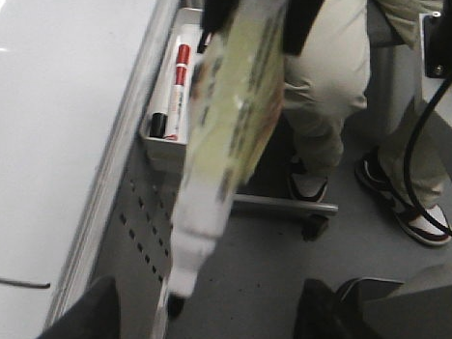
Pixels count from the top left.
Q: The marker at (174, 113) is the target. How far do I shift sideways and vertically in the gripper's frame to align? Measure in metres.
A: Left 0.032 metres, then down 0.048 metres.
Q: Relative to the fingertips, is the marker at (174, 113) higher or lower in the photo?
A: Higher.
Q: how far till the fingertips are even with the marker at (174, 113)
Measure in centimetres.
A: 42.7 centimetres.
